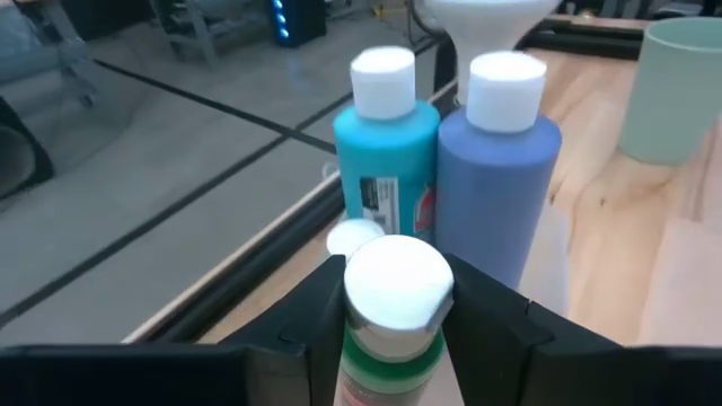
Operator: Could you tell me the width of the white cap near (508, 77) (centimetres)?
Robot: About 2.7 cm, judging by the image.
